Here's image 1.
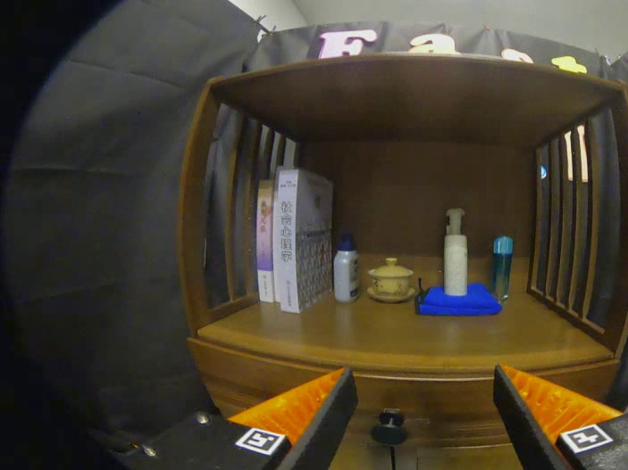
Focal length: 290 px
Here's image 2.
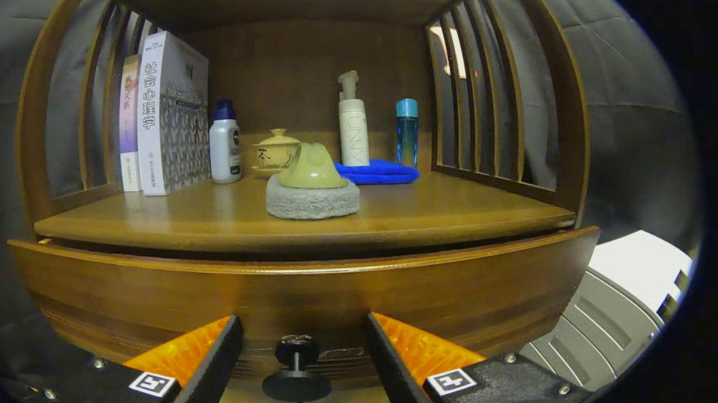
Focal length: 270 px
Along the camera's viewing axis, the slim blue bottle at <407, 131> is 413 millimeters out.
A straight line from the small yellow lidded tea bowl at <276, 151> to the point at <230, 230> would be 223 millimeters long.
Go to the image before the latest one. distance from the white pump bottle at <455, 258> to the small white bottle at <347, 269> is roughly 195 millimeters
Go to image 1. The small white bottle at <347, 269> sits 501 millimeters from the camera.
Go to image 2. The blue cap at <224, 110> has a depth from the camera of 328 millimeters.
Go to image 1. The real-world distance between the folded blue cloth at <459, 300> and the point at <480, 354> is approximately 163 millimeters.
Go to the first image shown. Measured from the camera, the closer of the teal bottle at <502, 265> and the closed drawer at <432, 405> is the closed drawer.
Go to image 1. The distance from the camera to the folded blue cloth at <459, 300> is 409 millimeters.
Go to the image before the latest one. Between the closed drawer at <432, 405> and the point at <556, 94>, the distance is 455 millimeters.
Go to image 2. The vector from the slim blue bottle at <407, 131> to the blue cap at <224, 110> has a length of 276 millimeters.
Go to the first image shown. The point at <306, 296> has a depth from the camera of 488 millimeters.
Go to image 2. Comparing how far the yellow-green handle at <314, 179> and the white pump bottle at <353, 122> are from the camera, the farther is the white pump bottle.
